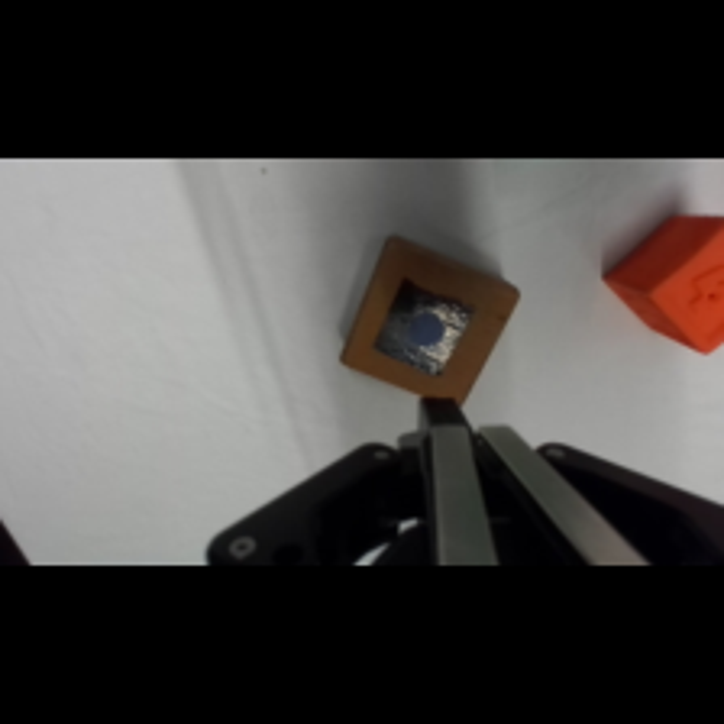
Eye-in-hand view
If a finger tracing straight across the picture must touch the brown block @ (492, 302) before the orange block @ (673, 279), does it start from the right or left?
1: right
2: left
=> 2: left
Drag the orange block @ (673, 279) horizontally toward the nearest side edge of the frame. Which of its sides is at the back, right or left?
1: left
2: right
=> 1: left
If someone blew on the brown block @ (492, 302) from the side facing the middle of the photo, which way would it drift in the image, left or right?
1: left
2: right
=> 2: right
